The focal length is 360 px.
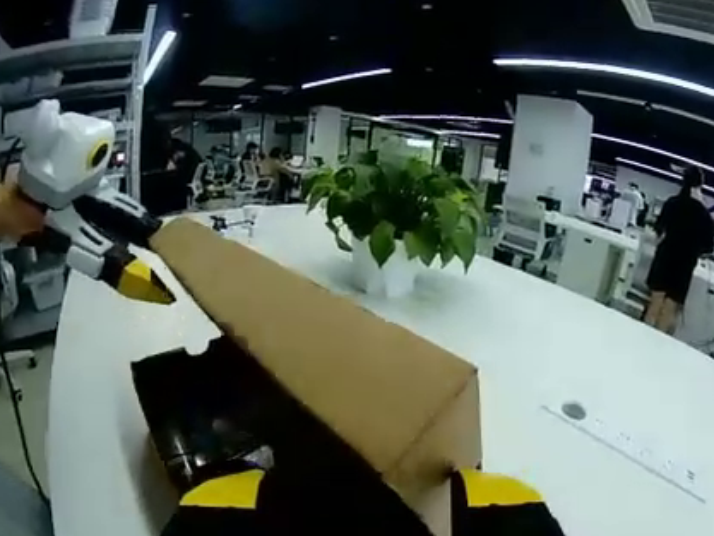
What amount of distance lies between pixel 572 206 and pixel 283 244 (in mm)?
5140

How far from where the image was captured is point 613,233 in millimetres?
2753

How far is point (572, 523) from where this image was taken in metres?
0.234

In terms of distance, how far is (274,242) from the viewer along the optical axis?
111.1 cm

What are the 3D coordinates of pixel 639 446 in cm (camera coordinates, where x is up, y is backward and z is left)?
(-22.1, -32.6, -38.0)

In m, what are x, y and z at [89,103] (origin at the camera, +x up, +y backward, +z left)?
(1.747, -2.583, 2.611)

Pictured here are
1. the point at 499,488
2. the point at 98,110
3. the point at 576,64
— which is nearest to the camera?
the point at 499,488

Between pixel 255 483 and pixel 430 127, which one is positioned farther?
pixel 430 127

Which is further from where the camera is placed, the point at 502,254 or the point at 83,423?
the point at 502,254

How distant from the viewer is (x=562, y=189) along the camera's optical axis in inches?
189.55

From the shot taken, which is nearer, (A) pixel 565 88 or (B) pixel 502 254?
(B) pixel 502 254

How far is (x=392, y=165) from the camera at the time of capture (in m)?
0.600

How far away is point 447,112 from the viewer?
228.30 inches

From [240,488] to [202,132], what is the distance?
284.34 inches

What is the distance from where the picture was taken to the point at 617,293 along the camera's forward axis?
2.600 metres

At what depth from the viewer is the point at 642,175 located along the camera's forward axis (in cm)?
471.5

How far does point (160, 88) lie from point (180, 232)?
712.8 centimetres

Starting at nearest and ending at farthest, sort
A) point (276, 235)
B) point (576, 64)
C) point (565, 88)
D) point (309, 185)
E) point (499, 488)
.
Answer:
point (499, 488), point (309, 185), point (276, 235), point (576, 64), point (565, 88)

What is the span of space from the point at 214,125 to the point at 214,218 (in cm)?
580.4

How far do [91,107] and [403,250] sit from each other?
3689 millimetres

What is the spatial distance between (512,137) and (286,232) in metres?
5.222

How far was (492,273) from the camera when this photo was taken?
998 mm

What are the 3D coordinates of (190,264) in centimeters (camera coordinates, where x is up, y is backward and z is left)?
(0.4, -20.8, 10.3)
